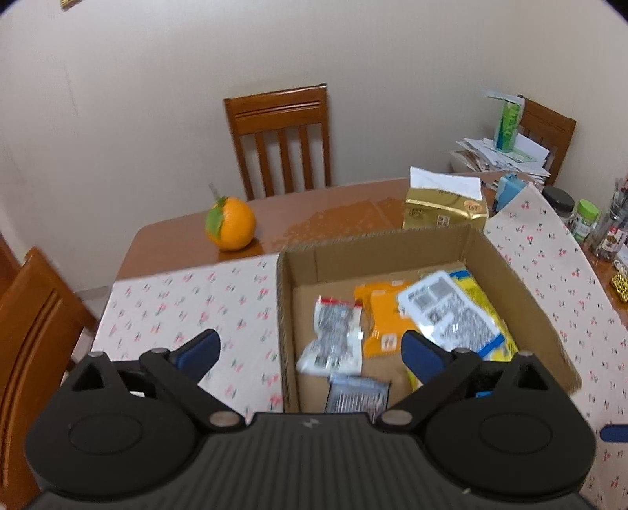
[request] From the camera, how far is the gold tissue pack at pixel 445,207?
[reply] Around 39.3 cm
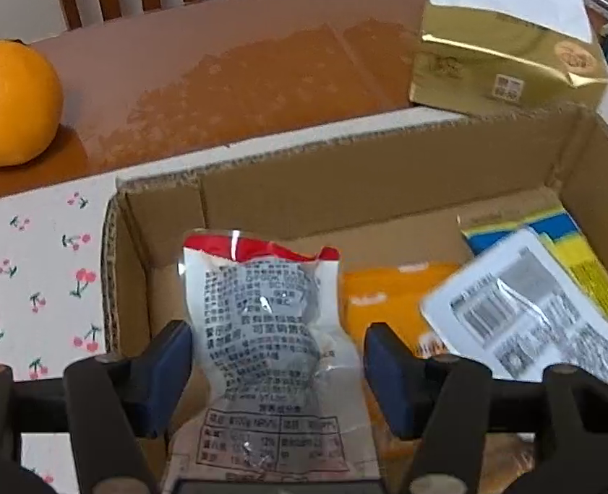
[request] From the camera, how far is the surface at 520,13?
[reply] Around 32.8 cm
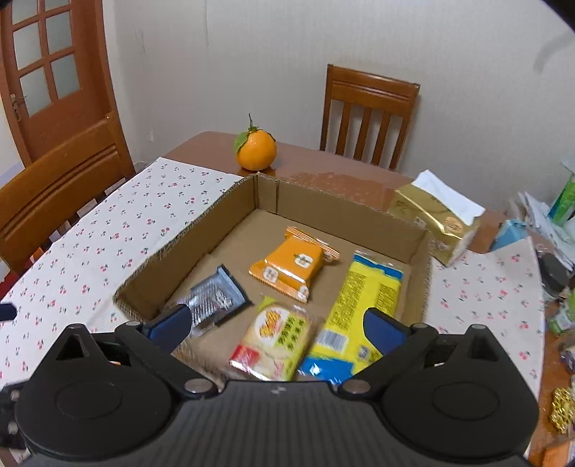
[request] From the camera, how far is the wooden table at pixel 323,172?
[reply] Around 50.8 cm
